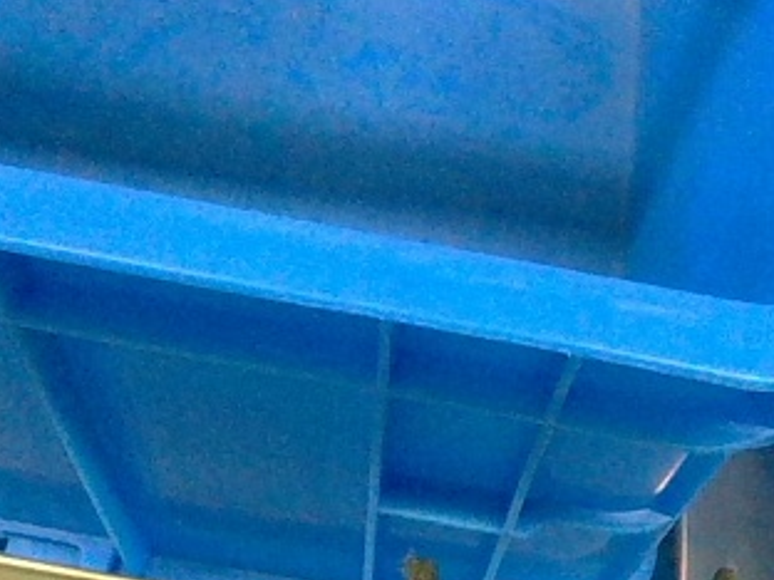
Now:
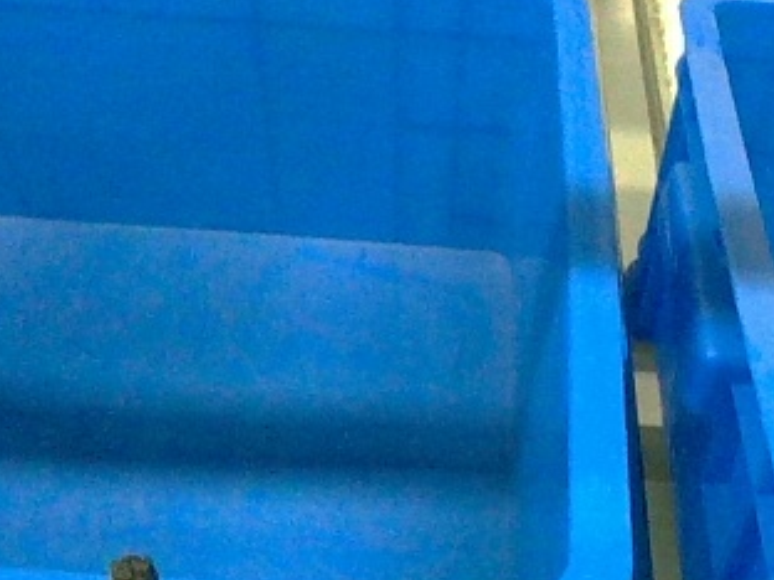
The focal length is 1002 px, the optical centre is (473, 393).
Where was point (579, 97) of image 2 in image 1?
out of view
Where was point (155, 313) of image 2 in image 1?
[203, 0]
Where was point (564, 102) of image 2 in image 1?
out of view
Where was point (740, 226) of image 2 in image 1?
out of view
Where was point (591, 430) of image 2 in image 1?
out of view
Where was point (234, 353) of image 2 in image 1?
[296, 58]
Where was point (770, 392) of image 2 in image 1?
out of view
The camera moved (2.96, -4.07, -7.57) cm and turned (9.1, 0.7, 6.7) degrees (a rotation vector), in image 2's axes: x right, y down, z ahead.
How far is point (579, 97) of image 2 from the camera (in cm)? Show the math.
Match in image 1: out of view, so can't triangulate
Estimated depth ≈ 37.1 cm
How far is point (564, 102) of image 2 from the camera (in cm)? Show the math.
Match in image 1: out of view, so can't triangulate
Estimated depth ≈ 36.7 cm
